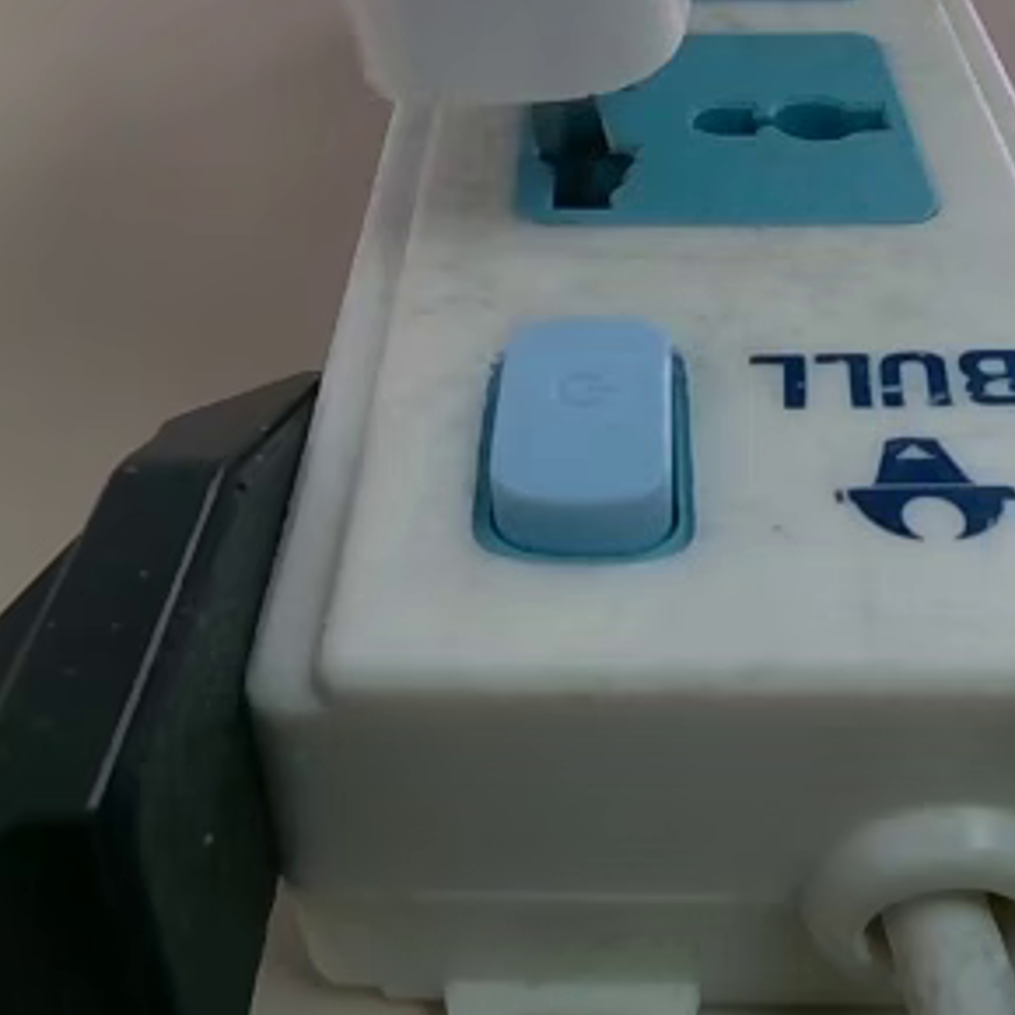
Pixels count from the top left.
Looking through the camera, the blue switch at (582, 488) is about 78 mm away.
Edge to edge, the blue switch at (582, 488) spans 11 mm.
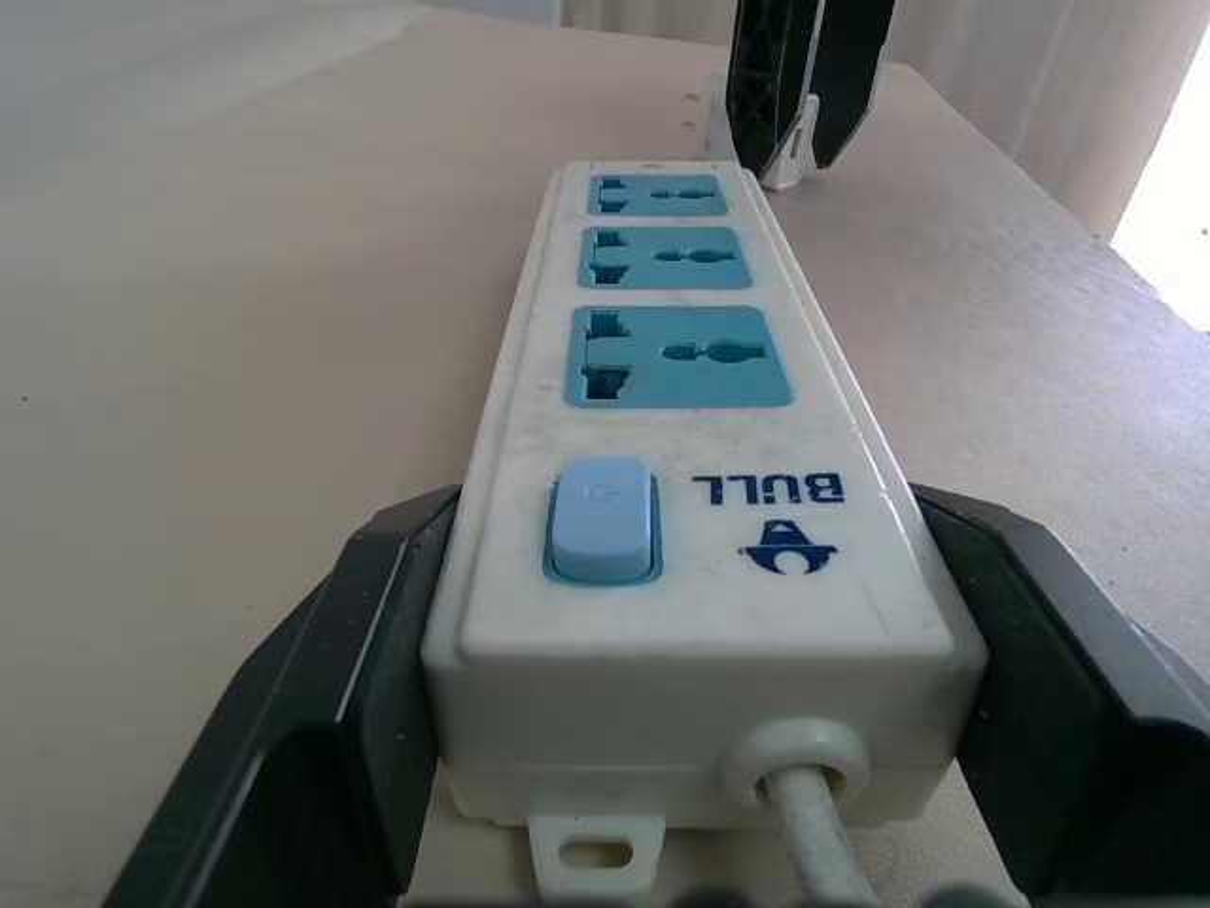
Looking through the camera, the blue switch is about 78 mm away.
